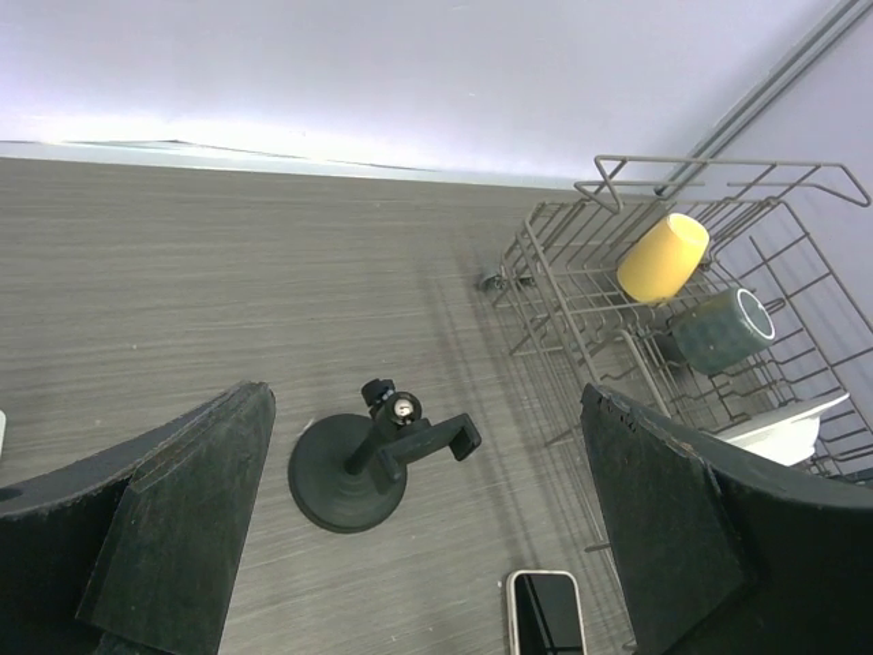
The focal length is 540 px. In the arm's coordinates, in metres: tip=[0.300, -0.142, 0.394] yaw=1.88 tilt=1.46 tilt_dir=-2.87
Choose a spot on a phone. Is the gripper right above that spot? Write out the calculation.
Phone: at (543, 606)
Spot straight below the gripper: (272, 583)
Error right in the image ~ 0.251 m
Error up in the image ~ -0.010 m
Image right, in the arm's axes = (cos(yaw), sin(yaw)) = (cos(1.88), sin(1.88)) = (-0.304, 0.953)
Image up, in the arm's axes = (-sin(yaw), cos(yaw)) = (-0.953, -0.304)
Move = error right * image right + error up * image up = 0.251 * (-0.304, 0.953) + (-0.010) * (-0.953, -0.304) = (-0.067, 0.242) m
Target = tip + move = (0.300, -0.142) + (-0.067, 0.242) = (0.233, 0.100) m
Distance to move = sqrt((-0.067)**2 + 0.242**2) = 0.251 m
Lined up (within 0.02 m)? 0.251 >= 0.02, so no
